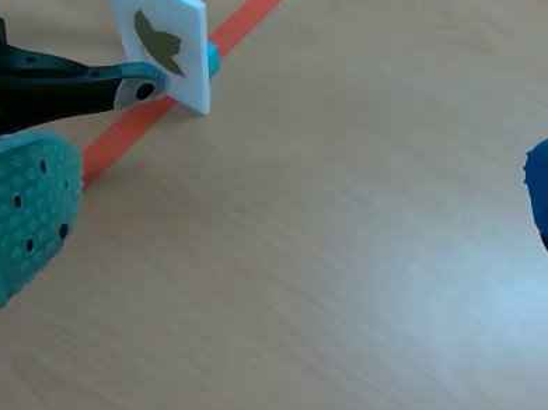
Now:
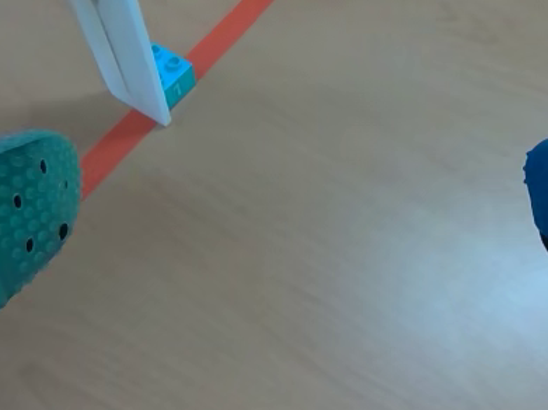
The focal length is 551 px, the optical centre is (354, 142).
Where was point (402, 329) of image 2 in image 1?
[395, 330]
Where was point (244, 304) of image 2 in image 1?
[240, 301]
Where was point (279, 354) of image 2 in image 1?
[273, 351]
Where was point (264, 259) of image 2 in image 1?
[260, 257]
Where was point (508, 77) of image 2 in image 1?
[505, 87]
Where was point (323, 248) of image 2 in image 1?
[319, 248]
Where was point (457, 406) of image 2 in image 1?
[446, 407]
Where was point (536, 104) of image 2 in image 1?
[532, 113]
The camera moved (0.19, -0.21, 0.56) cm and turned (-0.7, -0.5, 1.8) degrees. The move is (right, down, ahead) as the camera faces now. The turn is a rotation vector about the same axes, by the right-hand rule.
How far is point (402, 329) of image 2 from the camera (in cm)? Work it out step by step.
Match in image 1: (395, 330)
Lens distortion: small
Without the rotation = (395, 330) rotated by (0.7, 0.5, -1.8) degrees = (405, 321)
Parallax in y = 321 - 329 = -8 px, too small to triangulate
Depth ≈ 29.5 cm
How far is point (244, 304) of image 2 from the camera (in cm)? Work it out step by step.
Match in image 1: (240, 301)
Lens distortion: small
Without the rotation = (240, 301) rotated by (0.7, 0.5, -1.8) degrees = (250, 297)
Parallax in y = 297 - 304 = -7 px, too small to triangulate
Depth ≈ 29.3 cm
